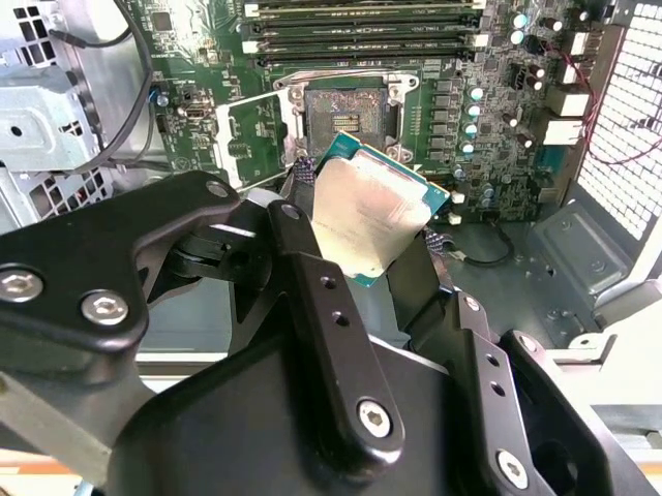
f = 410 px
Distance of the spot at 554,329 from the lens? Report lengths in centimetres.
24.8 cm.

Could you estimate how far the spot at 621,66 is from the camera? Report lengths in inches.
9.4 in.

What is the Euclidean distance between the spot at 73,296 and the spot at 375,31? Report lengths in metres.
0.264 m.

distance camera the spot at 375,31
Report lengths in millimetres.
269 mm.

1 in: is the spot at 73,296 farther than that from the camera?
Yes.

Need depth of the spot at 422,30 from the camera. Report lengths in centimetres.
26.7 cm.

